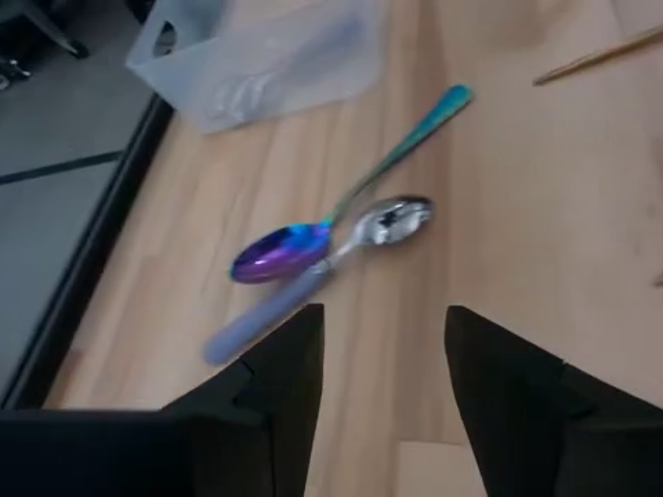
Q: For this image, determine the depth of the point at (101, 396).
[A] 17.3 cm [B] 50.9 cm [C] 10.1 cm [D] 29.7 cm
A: D
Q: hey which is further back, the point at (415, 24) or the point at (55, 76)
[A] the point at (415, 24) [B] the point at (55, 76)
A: B
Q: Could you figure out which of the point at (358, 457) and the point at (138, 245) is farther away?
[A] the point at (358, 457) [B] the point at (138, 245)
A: B
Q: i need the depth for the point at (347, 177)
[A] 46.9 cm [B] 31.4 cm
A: B
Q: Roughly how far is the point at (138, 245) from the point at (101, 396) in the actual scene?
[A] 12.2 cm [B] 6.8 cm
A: A
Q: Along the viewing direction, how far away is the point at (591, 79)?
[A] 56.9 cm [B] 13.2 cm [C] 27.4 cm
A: C
